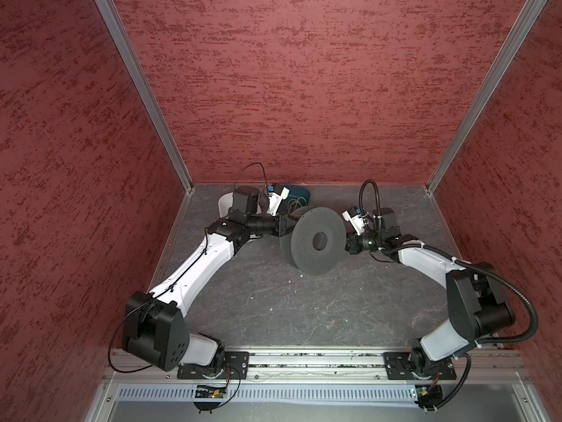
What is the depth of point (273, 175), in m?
1.240
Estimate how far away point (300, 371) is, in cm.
75.6
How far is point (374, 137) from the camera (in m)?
1.058
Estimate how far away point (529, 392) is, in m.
0.733
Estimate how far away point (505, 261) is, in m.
0.826
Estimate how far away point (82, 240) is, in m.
0.664
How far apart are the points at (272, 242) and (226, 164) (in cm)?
43.8
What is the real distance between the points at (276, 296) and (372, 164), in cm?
71.7
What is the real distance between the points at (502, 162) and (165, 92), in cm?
119.3
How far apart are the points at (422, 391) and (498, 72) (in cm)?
102.6
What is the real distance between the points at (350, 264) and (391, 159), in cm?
51.9
